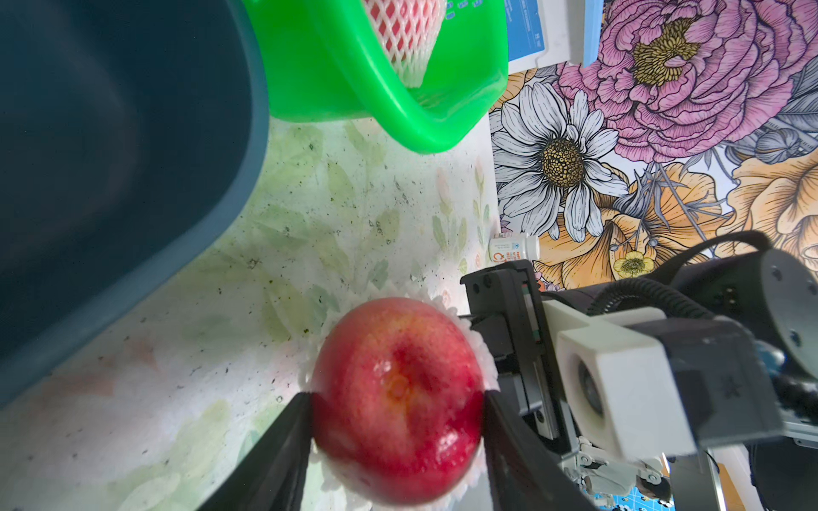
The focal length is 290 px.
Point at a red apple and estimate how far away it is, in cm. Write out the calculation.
Position in the image: (398, 377)
Edge pixels: (312, 399), (482, 403)
Apparent size = sqrt((482 - 312)^2 + (403 - 399)^2) = 170 px
Physical size ≈ 4.8 cm
Depth = focal length * physical size / apparent size = 290 * 4.8 / 170 = 8.2 cm
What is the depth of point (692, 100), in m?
0.51
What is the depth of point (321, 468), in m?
0.08
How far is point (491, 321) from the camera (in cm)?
16.8
